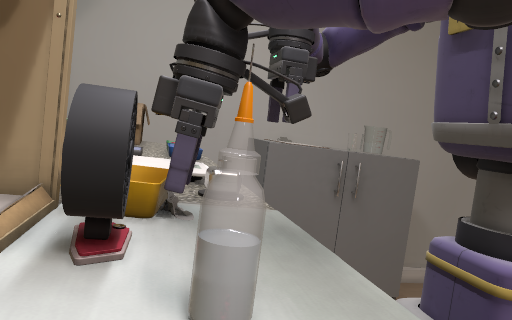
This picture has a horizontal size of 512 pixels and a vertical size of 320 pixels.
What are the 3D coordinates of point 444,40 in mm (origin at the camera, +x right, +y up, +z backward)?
(254, 161, -534)

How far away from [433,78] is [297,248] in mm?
2439

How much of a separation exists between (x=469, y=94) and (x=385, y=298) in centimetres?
34.8

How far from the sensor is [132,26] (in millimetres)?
2001

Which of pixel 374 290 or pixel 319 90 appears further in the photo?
pixel 319 90

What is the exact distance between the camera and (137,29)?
2008mm

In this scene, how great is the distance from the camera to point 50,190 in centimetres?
35.6

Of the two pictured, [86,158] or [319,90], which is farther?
[319,90]

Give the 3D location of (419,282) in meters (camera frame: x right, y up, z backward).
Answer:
(1.057, -0.792, -2.566)

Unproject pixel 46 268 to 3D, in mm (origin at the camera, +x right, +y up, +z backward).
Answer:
(-120, -62, -227)

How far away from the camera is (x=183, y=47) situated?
1.177 feet

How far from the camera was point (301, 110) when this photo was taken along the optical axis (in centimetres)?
39.7

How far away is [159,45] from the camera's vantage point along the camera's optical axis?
2042 millimetres

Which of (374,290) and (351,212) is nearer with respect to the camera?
(374,290)

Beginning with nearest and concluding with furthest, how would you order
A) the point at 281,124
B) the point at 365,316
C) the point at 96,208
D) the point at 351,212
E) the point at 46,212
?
the point at 365,316
the point at 96,208
the point at 46,212
the point at 351,212
the point at 281,124

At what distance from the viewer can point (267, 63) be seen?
2.189m

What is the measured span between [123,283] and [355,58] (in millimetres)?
2288

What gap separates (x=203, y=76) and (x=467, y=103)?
0.340m

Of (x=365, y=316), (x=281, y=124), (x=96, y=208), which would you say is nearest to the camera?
(x=365, y=316)

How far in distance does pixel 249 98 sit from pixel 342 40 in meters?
0.583

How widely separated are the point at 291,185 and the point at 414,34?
1296mm

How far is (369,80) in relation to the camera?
7.704 feet

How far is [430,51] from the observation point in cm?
242.7
